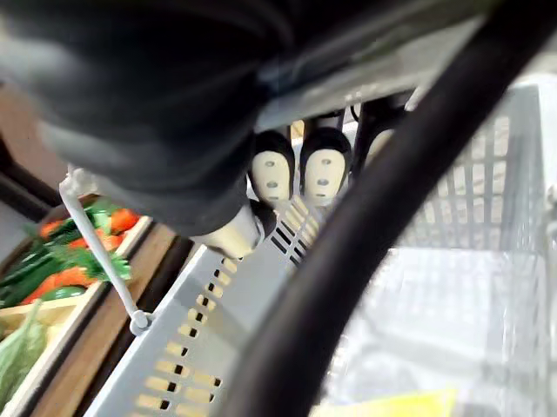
1. From the camera's point of view, is pixel x=399, y=277 or pixel x=247, y=219 farther away?
a. pixel x=399, y=277
b. pixel x=247, y=219
a. pixel x=399, y=277
2. Camera-wise, pixel x=124, y=376 or the black handle @ x=366, y=234, which is closer?
a. pixel x=124, y=376
b. the black handle @ x=366, y=234
b. the black handle @ x=366, y=234
3. Camera-to-pixel x=371, y=387 range?
a. 26.7 cm
b. 39.1 cm
a. 26.7 cm
4. Let me check the distance from the black handle @ x=366, y=234 to pixel x=371, y=387.
a. 57.1 cm
b. 29.5 cm
b. 29.5 cm
